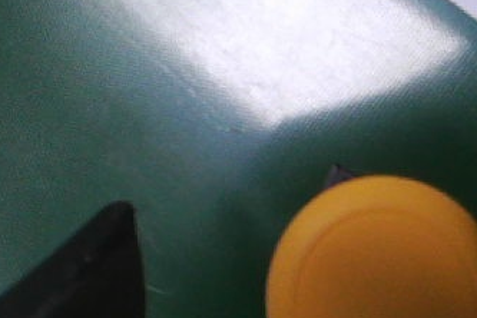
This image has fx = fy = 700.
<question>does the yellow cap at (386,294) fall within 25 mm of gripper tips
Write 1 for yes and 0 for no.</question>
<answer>1</answer>
